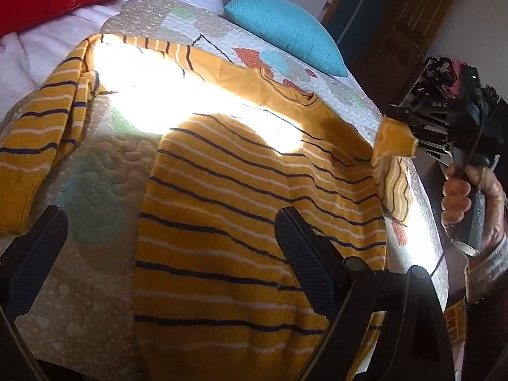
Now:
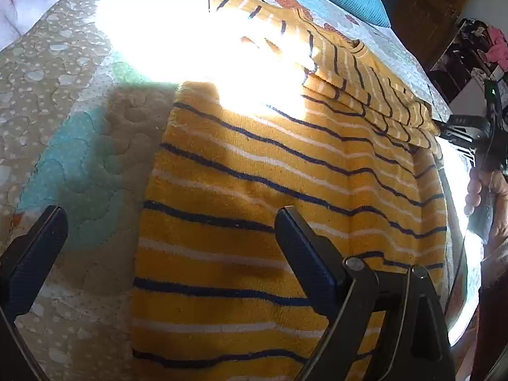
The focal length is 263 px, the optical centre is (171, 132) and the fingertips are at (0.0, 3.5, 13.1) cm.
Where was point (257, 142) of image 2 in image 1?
[217, 177]
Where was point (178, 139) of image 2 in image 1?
[161, 174]
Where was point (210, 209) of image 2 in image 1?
[184, 219]
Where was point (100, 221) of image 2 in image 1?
[111, 225]
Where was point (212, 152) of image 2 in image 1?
[185, 184]
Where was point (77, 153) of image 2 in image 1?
[93, 181]
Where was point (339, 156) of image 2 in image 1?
[283, 189]
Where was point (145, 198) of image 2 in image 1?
[141, 211]
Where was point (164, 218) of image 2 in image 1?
[154, 223]
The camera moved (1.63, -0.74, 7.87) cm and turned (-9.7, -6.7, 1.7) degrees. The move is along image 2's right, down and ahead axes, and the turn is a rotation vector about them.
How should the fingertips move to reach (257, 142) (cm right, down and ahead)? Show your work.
Same point in image 1: (217, 177)
Lens distortion: too large to triangulate
Depth by eye ~ 19.4 cm
Right of the camera ~ 6.6 cm
Down from the camera ~ 0.8 cm
From the fingertips = (right, down, depth) - fingertips = (6.6, 0.8, 19.4) - (0.0, 3.5, 13.1) = (6.6, -2.7, 6.3) cm
Would closing now pinch that exact spot? no
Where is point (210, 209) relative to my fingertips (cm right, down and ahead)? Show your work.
Same point in image 1: (184, 219)
Lens distortion: small
Corrected for the turn = (184, 219) rotated by (9.7, 6.7, -1.7) degrees = (216, 172)
Disparity in y = 172 - 209 = -37 px
Pixels from centre = 172 - 132 = 40 px
Depth = (focal length * move down - pixels from centre * move ahead) / disparity = (263 * (-0.74) - 40 * 7.87) / (-37) = (-194.62 - 314.8) / (-37) = -509.42 / (-37) = 13.8 cm
Right of the camera ~ 2.1 cm
Down from the camera ~ 4.2 cm
From the fingertips = (right, down, depth) - fingertips = (2.1, 4.2, 13.8) - (0.0, 3.5, 13.1) = (2.1, 0.7, 0.7) cm
Would closing now pinch that exact spot? maybe
